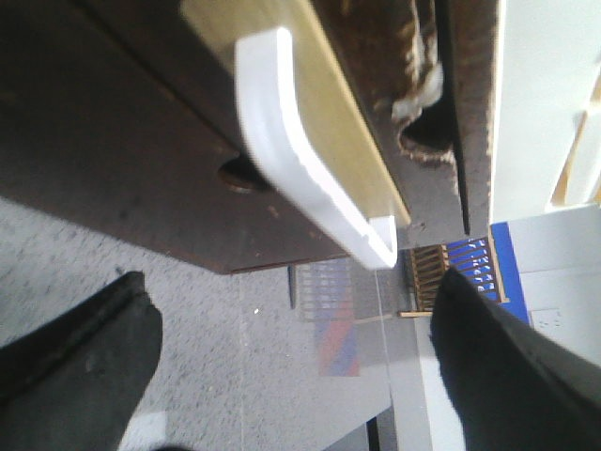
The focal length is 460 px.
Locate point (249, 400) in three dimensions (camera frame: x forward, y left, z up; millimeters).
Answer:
(387, 43, -164)

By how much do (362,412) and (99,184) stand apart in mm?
625

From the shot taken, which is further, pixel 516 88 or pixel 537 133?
pixel 537 133

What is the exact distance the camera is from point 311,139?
0.540 ft

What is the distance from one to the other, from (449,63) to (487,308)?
79 millimetres

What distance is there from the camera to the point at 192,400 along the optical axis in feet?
1.032

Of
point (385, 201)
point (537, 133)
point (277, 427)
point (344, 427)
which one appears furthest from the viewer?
point (344, 427)

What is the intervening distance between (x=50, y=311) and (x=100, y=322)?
6.55 inches

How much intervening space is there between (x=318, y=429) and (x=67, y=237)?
0.396 m

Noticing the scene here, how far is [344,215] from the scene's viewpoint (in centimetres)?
15.3

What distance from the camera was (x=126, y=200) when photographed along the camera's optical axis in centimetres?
21.8

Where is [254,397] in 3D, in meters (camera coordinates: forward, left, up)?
(0.396, 0.040, -0.165)

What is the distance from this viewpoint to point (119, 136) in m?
0.162

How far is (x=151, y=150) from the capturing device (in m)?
0.172

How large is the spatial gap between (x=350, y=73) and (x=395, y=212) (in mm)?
125

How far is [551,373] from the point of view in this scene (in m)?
0.071

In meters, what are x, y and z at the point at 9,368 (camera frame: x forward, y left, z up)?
(0.068, 0.043, -0.024)

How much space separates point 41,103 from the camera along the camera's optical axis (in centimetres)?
14.3

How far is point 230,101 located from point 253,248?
6.93 inches

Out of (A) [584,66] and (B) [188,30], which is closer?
(B) [188,30]

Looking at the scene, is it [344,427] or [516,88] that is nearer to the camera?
[516,88]

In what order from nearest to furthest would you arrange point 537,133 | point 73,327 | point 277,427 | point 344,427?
point 73,327 < point 537,133 < point 277,427 < point 344,427

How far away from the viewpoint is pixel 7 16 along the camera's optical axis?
0.365 ft
